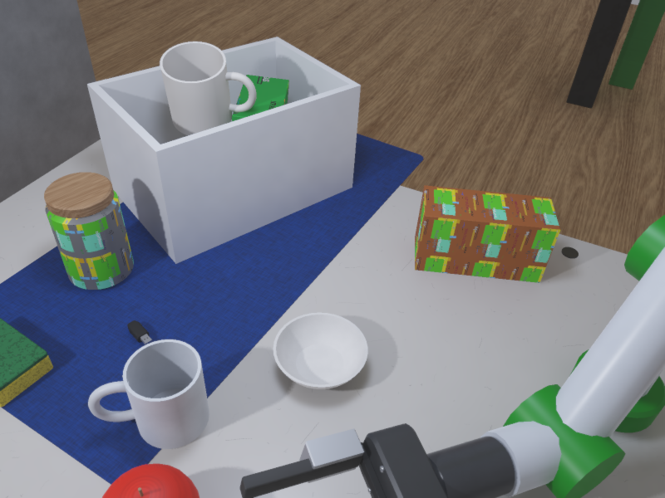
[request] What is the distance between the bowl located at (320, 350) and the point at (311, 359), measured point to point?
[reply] 17 millimeters.
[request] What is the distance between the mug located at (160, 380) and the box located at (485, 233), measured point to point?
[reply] 414 millimeters.
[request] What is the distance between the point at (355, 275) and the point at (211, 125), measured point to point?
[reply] 272 millimeters.
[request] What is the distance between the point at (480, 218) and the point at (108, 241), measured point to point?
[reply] 443 millimeters.
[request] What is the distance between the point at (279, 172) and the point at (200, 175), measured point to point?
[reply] 121 millimeters.
